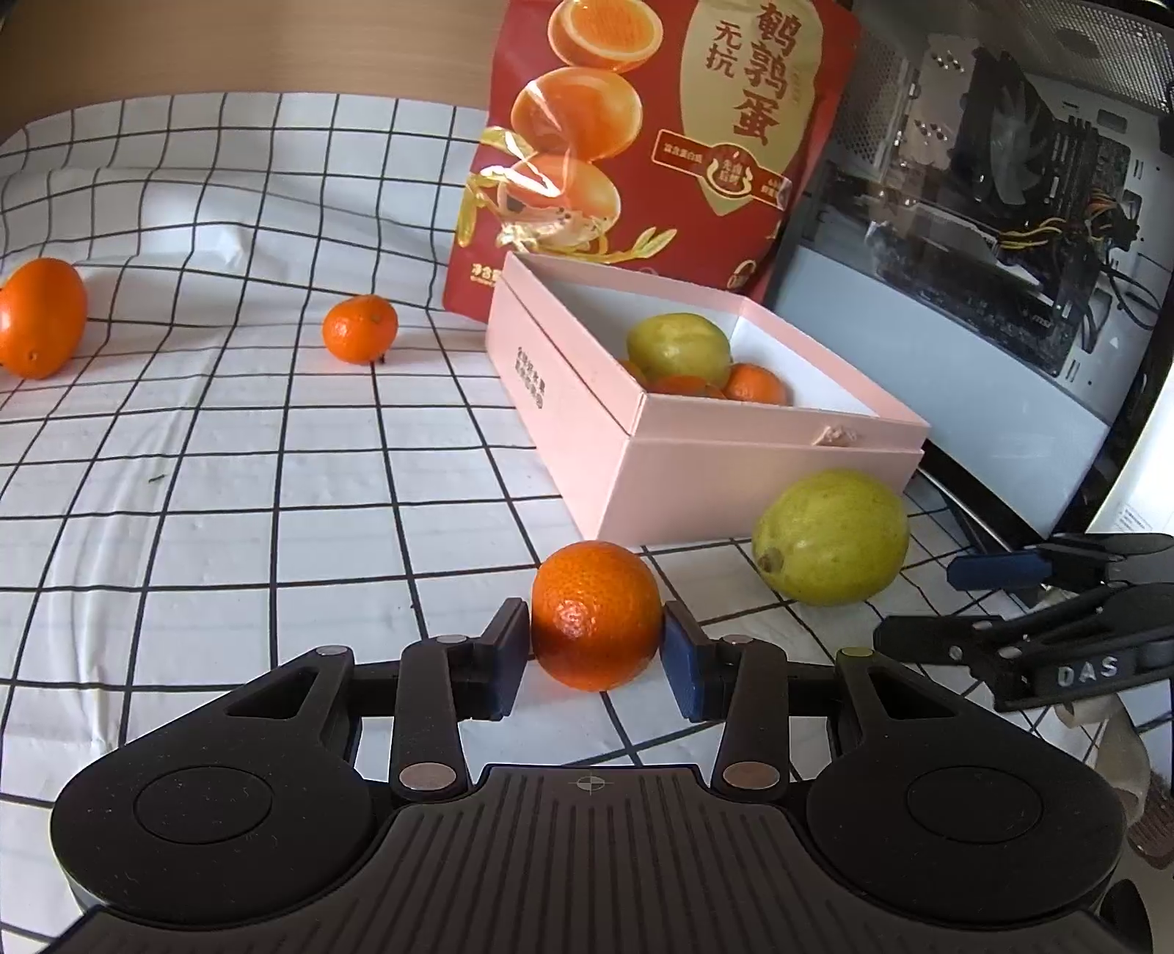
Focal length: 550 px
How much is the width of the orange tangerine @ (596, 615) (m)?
0.034 metres

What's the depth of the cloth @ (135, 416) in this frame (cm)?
20.1 centimetres

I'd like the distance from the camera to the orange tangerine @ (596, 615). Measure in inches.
5.1 inches

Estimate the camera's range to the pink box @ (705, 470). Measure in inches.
8.4 inches

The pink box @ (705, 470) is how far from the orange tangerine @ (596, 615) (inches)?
4.0 inches

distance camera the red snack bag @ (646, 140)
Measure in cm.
32.3 centimetres

